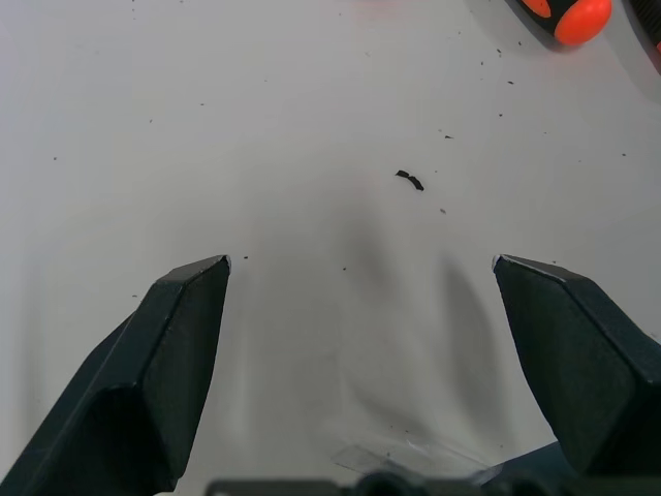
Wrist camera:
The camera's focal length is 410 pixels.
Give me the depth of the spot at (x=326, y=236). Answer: 13.6 centimetres
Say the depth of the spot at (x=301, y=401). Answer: 11.8 centimetres
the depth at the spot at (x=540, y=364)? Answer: 8.2 centimetres
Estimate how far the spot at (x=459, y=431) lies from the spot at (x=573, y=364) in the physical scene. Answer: 5.6 centimetres
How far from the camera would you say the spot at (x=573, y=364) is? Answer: 7.1 centimetres
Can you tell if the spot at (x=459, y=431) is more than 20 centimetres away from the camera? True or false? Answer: false
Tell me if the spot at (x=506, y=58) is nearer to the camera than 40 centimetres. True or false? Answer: true
